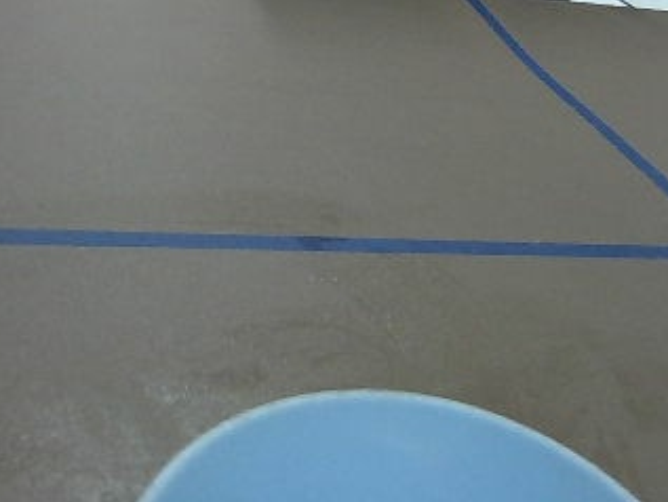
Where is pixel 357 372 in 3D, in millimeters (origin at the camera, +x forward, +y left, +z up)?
(308, -7, -38)

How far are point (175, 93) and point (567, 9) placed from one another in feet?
1.21

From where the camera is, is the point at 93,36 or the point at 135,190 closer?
the point at 135,190

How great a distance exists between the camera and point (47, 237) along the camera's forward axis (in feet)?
1.14

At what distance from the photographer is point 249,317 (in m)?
0.33

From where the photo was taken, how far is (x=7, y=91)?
45.2 centimetres

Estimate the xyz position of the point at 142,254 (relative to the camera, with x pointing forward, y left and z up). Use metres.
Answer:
(0.348, 0.068, -0.001)

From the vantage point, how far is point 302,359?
31.0cm

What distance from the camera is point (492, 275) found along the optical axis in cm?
37.3

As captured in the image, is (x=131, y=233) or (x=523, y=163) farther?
(x=523, y=163)

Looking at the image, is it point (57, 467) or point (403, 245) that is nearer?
point (57, 467)

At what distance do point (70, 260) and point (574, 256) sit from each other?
0.20 meters

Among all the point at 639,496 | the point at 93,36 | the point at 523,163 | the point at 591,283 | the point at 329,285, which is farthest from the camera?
the point at 93,36

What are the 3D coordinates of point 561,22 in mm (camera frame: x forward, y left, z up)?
(694, -165, 166)

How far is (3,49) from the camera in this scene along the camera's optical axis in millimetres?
495

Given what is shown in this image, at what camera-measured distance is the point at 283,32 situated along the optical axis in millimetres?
585

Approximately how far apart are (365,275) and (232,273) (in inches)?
1.93

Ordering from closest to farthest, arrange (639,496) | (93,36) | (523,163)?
(639,496) < (523,163) < (93,36)

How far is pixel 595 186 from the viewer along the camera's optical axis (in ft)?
1.51

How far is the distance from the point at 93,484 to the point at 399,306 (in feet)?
0.43

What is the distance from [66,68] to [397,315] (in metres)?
0.24

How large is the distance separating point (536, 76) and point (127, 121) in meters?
0.26

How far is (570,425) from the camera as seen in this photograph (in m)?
0.30
